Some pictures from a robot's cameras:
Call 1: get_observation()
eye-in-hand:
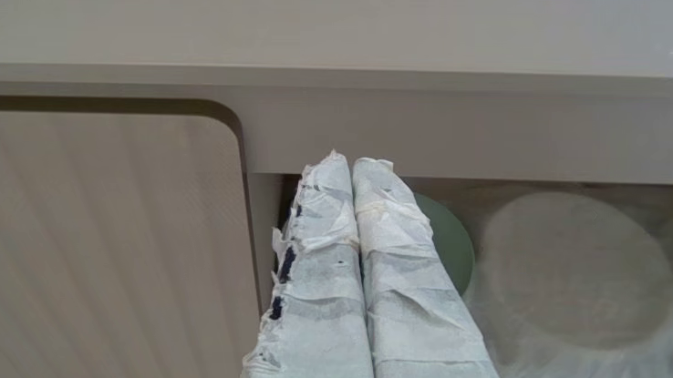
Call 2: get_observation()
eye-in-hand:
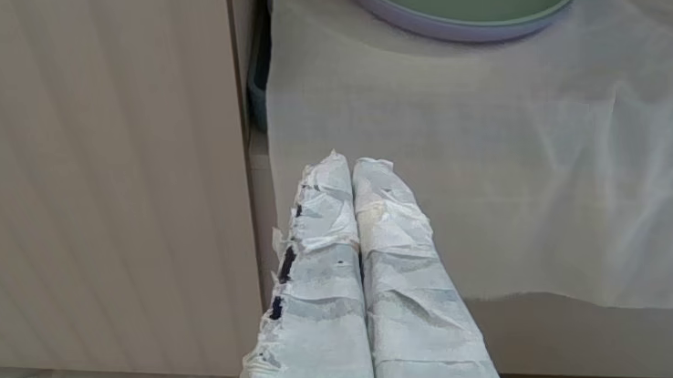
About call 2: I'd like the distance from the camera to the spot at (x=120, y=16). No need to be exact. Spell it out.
thirty-one centimetres
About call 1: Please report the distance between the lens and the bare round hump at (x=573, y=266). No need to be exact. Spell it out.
seventy-five centimetres
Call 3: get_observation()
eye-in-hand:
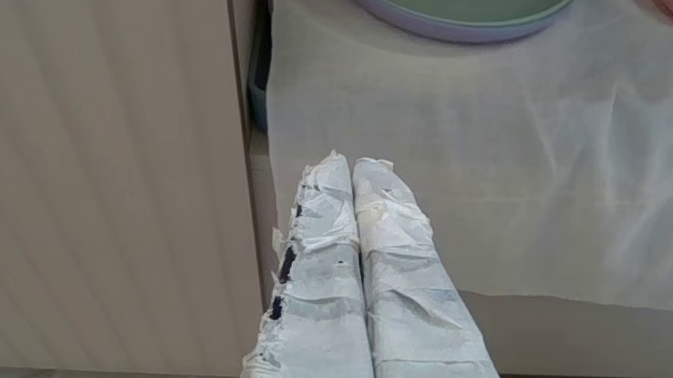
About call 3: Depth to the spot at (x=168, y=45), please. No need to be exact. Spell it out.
thirty-three centimetres
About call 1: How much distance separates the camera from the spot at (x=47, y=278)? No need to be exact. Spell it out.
forty-eight centimetres
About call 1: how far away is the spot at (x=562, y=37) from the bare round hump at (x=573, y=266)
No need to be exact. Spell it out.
forty-seven centimetres
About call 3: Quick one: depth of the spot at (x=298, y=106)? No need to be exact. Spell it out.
forty centimetres
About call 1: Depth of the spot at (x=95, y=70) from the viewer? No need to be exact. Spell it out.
thirty-three centimetres
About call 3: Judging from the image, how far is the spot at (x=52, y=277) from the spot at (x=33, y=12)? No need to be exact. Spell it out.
twenty-eight centimetres
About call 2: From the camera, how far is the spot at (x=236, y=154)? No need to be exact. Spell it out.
thirty-nine centimetres
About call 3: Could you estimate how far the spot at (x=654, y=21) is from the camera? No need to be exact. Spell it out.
forty-four centimetres
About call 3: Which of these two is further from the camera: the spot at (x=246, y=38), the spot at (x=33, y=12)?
the spot at (x=246, y=38)
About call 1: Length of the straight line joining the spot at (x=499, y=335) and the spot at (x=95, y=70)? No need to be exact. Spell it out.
fifty-four centimetres
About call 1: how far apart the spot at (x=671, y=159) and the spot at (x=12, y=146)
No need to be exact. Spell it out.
forty-three centimetres
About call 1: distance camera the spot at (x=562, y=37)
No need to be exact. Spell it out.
thirty-six centimetres
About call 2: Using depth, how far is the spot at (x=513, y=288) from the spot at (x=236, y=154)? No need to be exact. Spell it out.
twenty-seven centimetres
